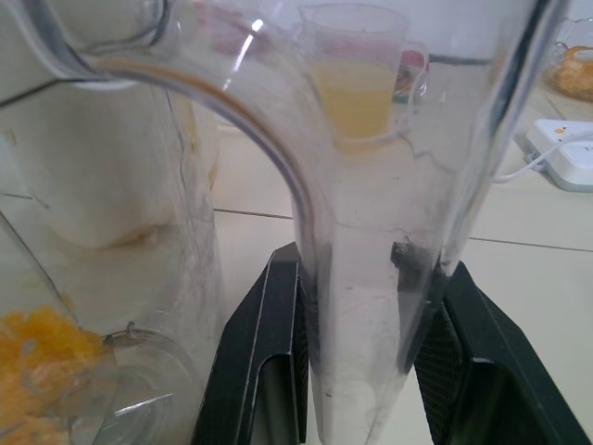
straight-line distance the surface at 536,125 to the surface at 558,256: 0.165 metres.
sensor-to-surface at 283,273 distance: 0.072 metres.
Distance (the surface at 34,146, the surface at 241,218): 0.136 metres.
more distant: the surface at 571,163 or the surface at 241,218: The surface at 571,163.
the surface at 571,163 ↔ the surface at 452,396 distance: 0.327 metres.
